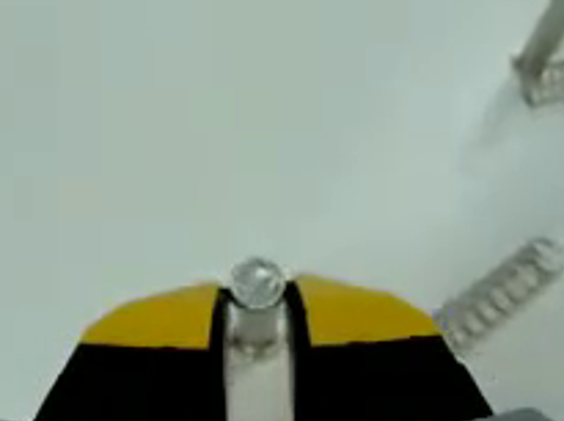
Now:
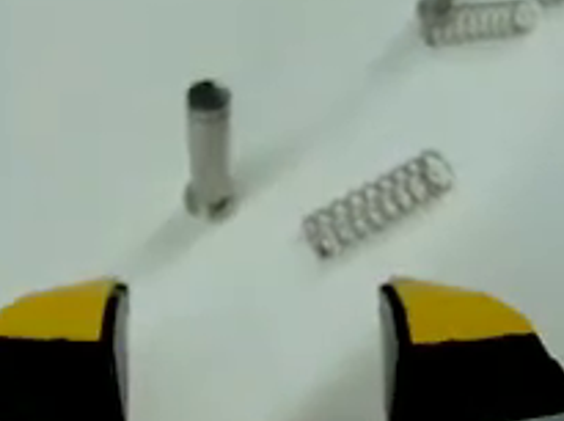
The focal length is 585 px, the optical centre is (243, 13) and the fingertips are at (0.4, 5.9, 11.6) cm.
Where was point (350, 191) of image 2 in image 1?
[463, 290]
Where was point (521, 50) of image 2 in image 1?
out of view
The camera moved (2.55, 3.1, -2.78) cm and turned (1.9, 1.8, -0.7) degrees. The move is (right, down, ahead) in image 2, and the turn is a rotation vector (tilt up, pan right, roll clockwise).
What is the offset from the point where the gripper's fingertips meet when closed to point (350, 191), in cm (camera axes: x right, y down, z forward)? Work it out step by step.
In image 1: (463, 290)
Lens distortion: too large to triangulate
Depth: about 18.8 cm
Right of the camera: about 3.6 cm
Down from the camera: about 6.0 cm
Offset = (right, down, depth) - fingertips = (3.6, 6.0, 18.8) - (0.4, 5.9, 11.6) = (3.2, 0.1, 7.2) cm
If I closed now, would that point be between the fingertips? no
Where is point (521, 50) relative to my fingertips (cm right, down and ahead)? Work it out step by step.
In image 1: out of view, so can't triangulate
Depth: about 23.7 cm
Right of the camera: about 12.2 cm
Down from the camera: about 1.6 cm
Offset = (right, down, depth) - fingertips = (12.2, 1.6, 23.7) - (0.4, 5.9, 11.6) = (11.8, -4.3, 12.1) cm
If I closed now, would that point be between the fingertips? no
